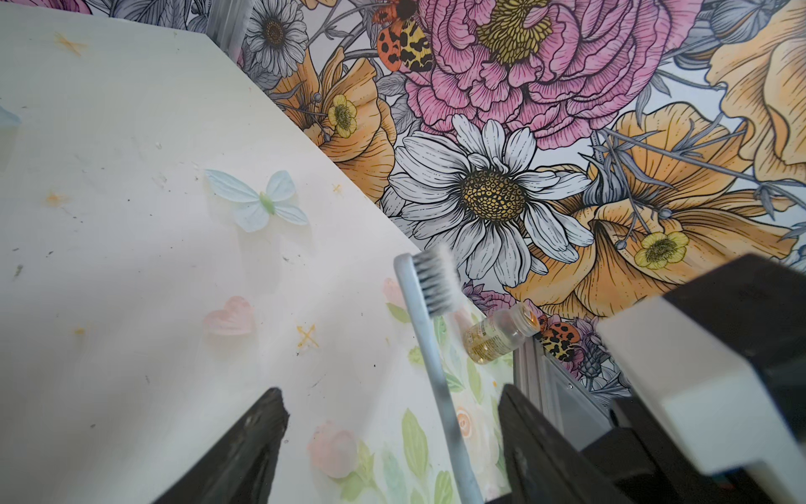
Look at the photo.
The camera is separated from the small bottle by thirty-seven centimetres.
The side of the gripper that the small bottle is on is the right.
